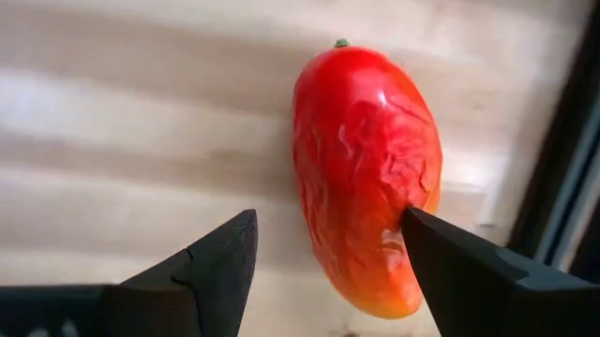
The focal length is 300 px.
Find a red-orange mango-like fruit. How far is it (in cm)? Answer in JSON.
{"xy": [368, 173], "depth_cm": 10.2}
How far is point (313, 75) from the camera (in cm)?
11.2
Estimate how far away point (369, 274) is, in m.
0.108
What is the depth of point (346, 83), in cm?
10.4
